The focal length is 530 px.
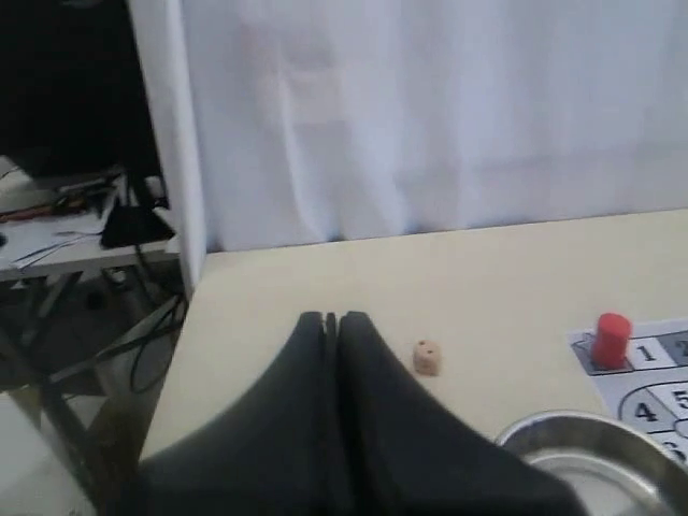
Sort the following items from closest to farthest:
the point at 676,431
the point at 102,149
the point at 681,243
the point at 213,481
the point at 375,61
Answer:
the point at 213,481, the point at 676,431, the point at 375,61, the point at 681,243, the point at 102,149

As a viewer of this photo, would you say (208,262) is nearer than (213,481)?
No

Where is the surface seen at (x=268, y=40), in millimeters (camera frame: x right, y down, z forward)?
(-95, -249, 685)

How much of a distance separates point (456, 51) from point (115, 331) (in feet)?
5.410

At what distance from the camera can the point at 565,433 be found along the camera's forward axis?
0.507 m

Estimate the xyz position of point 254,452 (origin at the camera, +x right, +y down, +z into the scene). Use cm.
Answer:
(-1.0, 2.5, 6.1)

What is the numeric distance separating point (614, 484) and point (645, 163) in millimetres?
505

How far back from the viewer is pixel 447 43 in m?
0.698

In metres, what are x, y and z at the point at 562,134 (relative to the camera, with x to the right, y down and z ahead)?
(0.321, -0.144, 0.775)

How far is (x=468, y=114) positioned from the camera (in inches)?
29.64

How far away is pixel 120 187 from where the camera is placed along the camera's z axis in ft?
3.584

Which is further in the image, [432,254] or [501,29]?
[432,254]

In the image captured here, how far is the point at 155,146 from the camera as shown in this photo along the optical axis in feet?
2.904

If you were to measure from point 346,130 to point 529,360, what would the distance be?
1.273ft

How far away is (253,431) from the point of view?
67 mm

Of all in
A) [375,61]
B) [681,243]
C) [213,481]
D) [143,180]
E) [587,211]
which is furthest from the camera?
[143,180]

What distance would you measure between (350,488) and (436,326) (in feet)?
2.031

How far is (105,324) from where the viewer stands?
1.946 metres

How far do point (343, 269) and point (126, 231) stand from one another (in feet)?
1.409

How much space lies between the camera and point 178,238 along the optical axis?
0.819m

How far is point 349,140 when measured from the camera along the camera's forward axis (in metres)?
0.765

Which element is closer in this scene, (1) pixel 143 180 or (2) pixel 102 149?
(1) pixel 143 180

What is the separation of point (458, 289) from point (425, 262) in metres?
0.078
